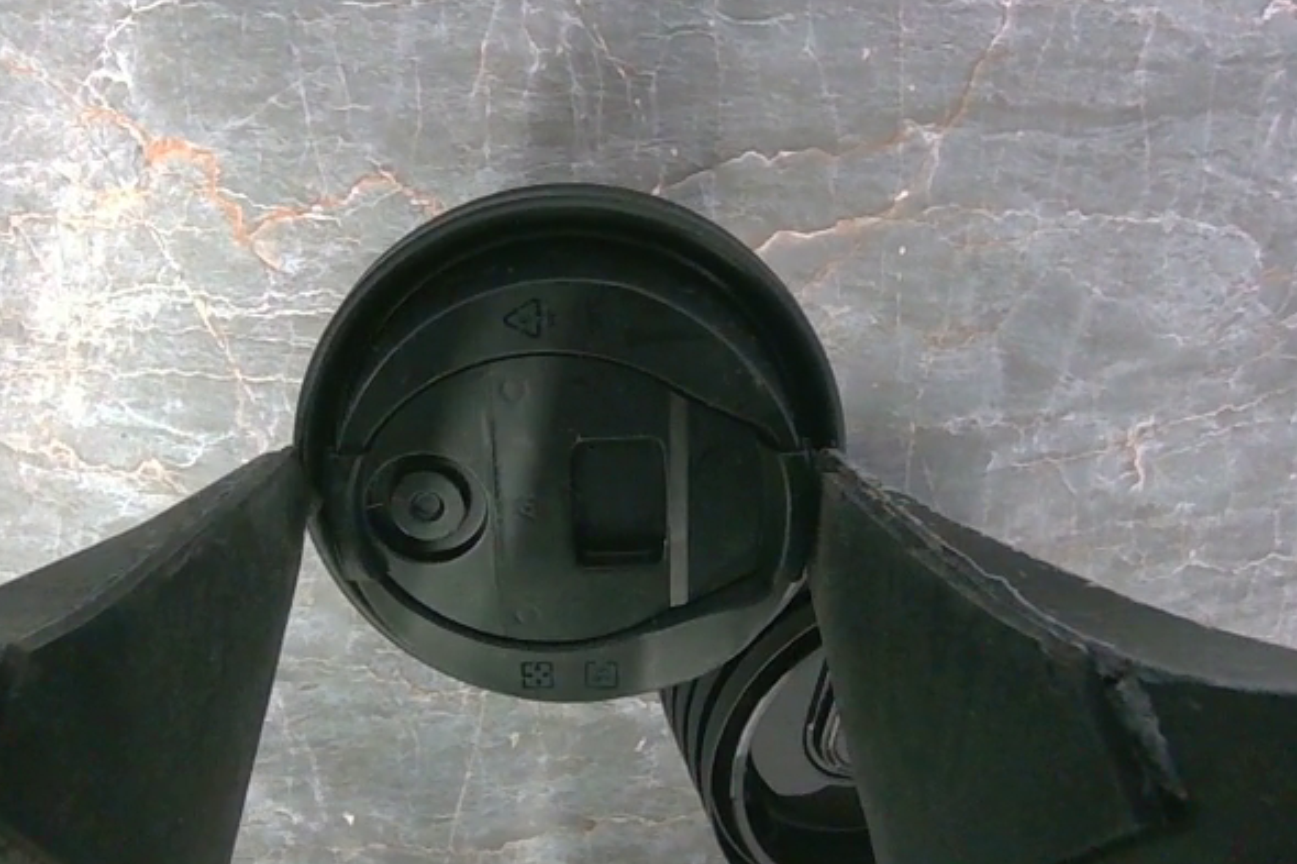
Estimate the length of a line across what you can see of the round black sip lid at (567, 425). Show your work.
True size ≈ 8.4 cm
Endpoints: (498, 691), (629, 191)
Apparent size = √((629 − 498)² + (691 − 191)²) = 517 px
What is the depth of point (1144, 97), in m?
0.239
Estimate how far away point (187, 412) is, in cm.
24.2
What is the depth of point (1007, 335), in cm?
25.8
